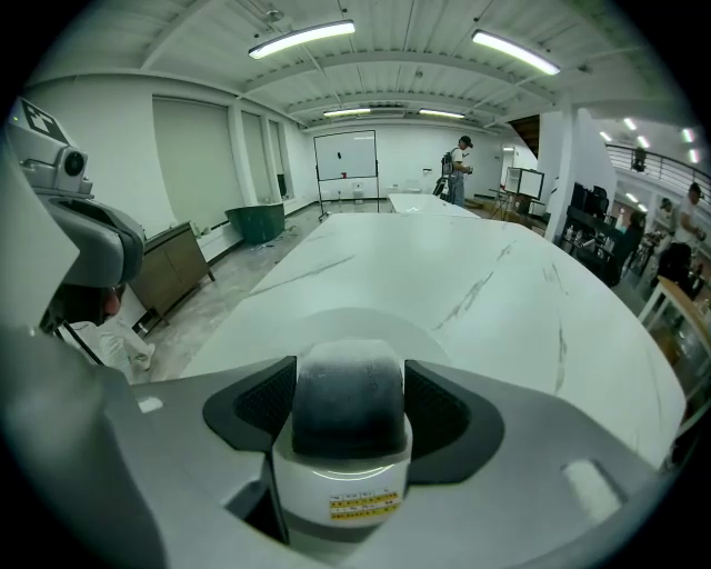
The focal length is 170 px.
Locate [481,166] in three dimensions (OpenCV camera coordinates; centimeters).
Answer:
(402.6, -360.2, 391.0)

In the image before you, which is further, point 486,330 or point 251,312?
point 251,312

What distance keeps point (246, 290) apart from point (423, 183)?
5447 millimetres

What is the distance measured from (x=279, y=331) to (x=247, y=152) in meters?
3.972

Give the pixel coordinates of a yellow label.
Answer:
(364, 507)

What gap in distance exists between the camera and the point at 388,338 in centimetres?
14.8

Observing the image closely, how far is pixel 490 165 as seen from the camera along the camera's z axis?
3.792 meters

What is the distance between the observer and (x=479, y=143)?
354.2 cm

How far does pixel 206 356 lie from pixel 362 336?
0.162 m

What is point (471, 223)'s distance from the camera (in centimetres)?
43.8

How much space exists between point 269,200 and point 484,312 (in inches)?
182.42

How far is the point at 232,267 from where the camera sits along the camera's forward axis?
2.095 m

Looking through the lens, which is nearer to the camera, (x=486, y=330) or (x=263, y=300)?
(x=486, y=330)

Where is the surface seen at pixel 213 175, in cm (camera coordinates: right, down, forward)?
(-240.8, -181.1, 209.1)

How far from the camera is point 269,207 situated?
8.183 feet

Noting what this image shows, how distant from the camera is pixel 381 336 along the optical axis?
0.493ft

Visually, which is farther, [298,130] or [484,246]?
[298,130]

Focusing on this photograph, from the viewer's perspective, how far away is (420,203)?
5.862 ft
